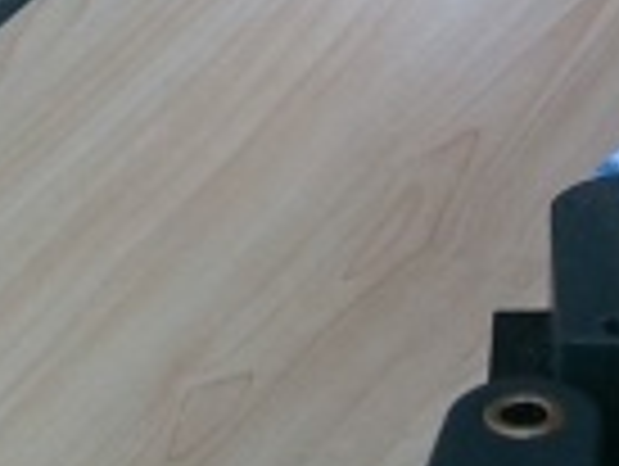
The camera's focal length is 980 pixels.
Report the depth difference of the point at (192, 133) with respect to the point at (585, 445). About 27.6 cm
How far off is the point at (323, 115) from whoever took this picture? About 32.6 cm
what depth is the point at (521, 445) at About 6.8 cm
Report the depth value at the point at (463, 192). About 29.4 cm
Could you estimate how far the point at (395, 337) is from the camera? About 28.0 cm
camera to the point at (436, 97) distance pls About 31.4 cm
